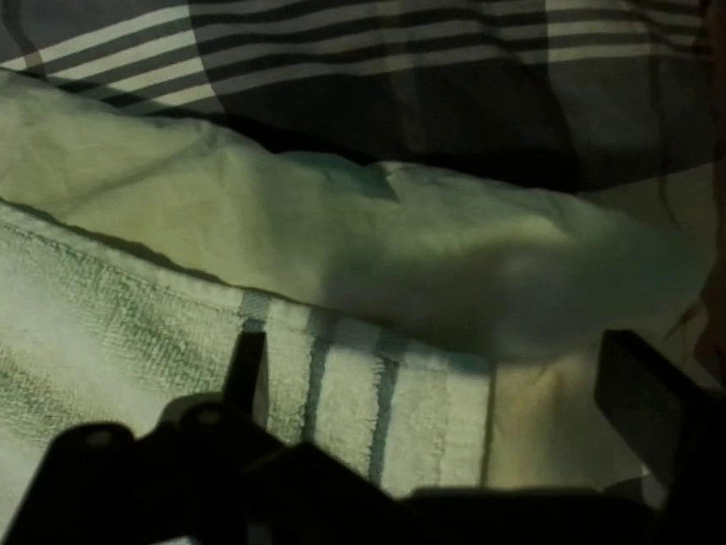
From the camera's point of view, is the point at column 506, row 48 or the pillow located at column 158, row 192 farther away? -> the point at column 506, row 48
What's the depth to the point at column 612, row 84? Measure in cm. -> around 30.4 centimetres
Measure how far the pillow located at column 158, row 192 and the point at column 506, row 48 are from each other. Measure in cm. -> around 15.9 centimetres
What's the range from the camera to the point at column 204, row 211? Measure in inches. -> around 8.4 inches
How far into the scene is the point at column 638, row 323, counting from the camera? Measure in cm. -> around 20.4 centimetres
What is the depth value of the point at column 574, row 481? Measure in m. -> around 0.208 metres
